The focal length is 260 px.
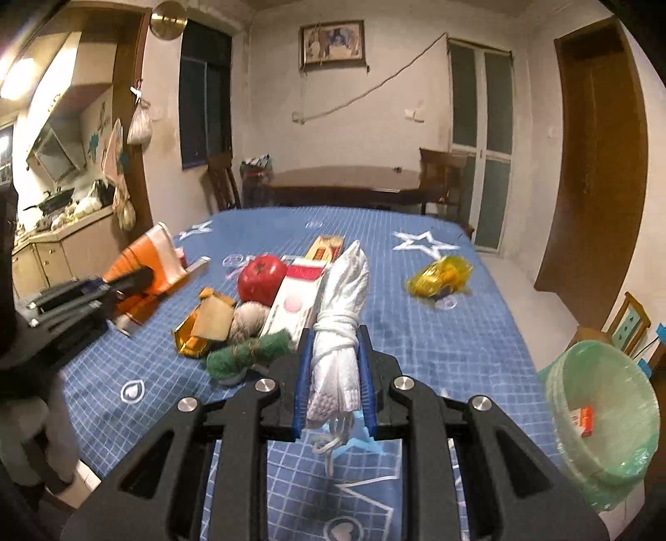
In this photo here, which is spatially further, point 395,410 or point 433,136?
point 433,136

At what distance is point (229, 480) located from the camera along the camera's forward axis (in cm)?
3.9

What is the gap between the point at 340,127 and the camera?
78.47 inches

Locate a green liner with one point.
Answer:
(558, 375)

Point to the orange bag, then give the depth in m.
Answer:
[146,258], 0.154 m

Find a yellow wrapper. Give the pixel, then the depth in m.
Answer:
[441, 277], 0.347 m

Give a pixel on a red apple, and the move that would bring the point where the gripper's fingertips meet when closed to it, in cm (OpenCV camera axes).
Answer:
[262,277], offset (-9.1, -3.6, 17.6)

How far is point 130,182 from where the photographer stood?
110.1 centimetres

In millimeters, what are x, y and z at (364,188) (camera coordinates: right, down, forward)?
(126, -394, 1089)

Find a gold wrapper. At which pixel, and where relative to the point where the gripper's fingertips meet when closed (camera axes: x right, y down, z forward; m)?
(196, 345), offset (-0.164, 0.044, 0.131)

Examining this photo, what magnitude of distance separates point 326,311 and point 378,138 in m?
2.241

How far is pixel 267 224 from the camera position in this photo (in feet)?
2.145

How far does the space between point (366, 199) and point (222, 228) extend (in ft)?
2.141

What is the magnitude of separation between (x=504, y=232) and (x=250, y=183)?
245.0 centimetres

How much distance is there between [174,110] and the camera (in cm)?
121.0

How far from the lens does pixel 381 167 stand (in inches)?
80.97

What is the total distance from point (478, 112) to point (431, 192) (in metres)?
1.385

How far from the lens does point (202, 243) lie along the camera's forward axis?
1.847ft

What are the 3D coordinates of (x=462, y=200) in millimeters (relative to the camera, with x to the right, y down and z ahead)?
(1183, -712, 2099)

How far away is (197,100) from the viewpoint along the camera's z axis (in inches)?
58.15

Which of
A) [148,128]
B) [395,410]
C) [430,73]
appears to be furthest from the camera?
[430,73]

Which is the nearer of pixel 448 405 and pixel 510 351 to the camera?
pixel 448 405
